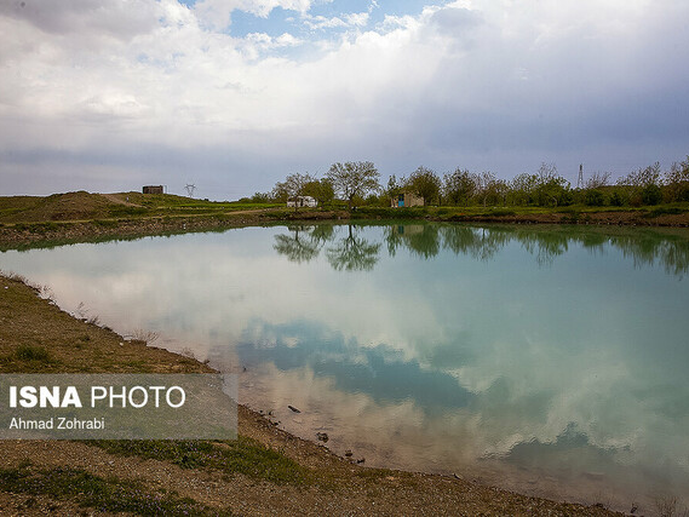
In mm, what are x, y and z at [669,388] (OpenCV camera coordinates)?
(8194, 3271, 11123)

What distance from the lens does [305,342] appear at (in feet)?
48.4

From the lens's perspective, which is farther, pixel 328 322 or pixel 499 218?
pixel 499 218

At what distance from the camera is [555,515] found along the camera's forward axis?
6117mm

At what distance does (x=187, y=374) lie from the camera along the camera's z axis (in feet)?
36.1

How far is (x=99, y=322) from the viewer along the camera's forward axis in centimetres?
1681

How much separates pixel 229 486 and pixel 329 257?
31.4 m

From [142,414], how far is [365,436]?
163 inches

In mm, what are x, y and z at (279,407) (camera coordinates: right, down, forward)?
(-1469, 3360, 10146)

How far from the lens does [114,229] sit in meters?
61.6

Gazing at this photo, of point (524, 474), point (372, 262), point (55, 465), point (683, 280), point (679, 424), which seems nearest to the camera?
point (55, 465)

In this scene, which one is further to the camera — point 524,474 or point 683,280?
point 683,280

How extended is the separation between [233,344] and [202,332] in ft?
6.28

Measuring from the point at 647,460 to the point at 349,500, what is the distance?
5.69 metres

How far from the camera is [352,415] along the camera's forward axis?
31.9ft

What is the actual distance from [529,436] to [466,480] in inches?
86.5

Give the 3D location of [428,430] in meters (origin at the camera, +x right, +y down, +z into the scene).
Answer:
(1.70, 3.49, 9.06)

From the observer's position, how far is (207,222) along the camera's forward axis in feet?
237

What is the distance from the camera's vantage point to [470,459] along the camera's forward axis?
26.3ft

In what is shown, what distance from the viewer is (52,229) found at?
55.8 m

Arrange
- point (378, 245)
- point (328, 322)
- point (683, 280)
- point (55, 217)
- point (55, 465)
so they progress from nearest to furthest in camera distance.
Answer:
point (55, 465), point (328, 322), point (683, 280), point (378, 245), point (55, 217)

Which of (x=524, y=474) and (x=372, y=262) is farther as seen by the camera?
(x=372, y=262)

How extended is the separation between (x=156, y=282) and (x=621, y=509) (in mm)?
23932
